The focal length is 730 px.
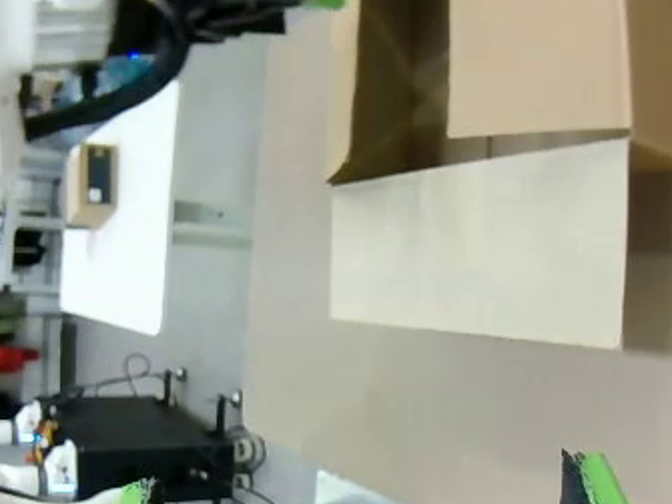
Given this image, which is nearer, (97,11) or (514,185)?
(97,11)

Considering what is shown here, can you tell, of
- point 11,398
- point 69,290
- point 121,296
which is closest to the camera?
point 121,296

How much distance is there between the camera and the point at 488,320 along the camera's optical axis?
0.518m

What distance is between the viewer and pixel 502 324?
0.506 meters

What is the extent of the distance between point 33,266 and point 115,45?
5.655m

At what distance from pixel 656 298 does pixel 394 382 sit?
333mm

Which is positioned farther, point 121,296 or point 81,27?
point 121,296

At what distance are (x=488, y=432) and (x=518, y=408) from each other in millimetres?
44

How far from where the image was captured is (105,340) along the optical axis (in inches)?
183.44

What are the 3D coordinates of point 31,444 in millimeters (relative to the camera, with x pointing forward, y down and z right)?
(2851, 798, -1298)

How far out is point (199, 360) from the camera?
3244 mm

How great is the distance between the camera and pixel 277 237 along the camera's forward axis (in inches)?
40.37

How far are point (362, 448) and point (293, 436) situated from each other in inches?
6.18

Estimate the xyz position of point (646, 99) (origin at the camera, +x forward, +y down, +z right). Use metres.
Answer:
(0.436, -0.101, 0.198)

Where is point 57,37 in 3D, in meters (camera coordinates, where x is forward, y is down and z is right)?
(0.416, -0.134, -0.170)

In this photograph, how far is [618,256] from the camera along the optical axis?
43.0 cm

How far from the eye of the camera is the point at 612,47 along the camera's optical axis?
0.430 metres

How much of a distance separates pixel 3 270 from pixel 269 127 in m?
5.078

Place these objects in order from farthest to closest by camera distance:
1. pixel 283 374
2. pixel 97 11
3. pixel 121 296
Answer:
pixel 121 296
pixel 283 374
pixel 97 11

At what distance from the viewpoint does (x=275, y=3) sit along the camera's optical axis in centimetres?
46.7

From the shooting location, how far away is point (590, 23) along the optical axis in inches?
17.29

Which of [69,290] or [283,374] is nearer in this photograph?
[283,374]

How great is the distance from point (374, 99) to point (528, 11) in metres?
0.270
